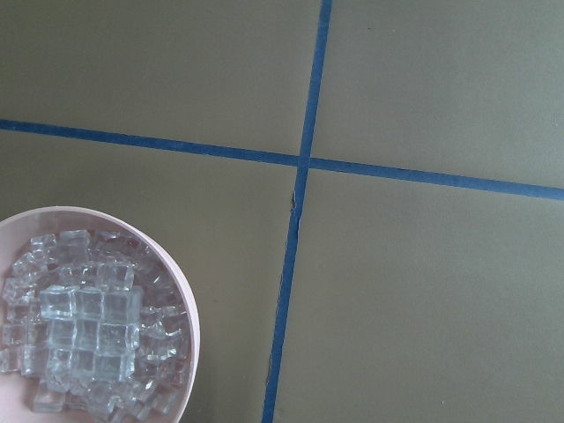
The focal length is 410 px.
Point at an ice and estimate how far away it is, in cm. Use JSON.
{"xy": [57, 299], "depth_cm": 32.9}
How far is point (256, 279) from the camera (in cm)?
37.9
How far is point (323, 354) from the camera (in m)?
0.371
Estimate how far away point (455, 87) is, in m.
0.374
